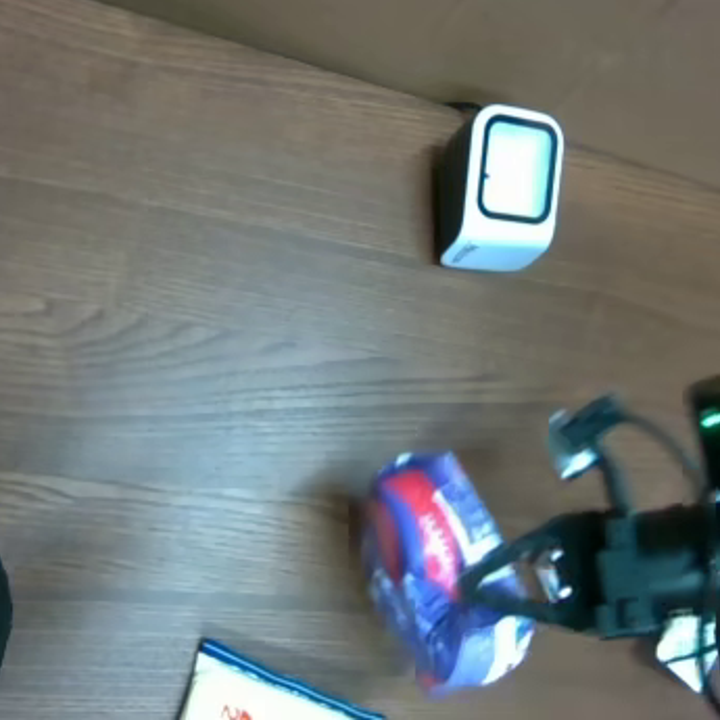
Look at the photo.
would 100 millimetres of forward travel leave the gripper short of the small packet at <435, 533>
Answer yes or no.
Yes.
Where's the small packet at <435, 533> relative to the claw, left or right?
Right.
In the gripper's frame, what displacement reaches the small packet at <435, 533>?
Right 52 millimetres, down 219 millimetres and forward 258 millimetres.
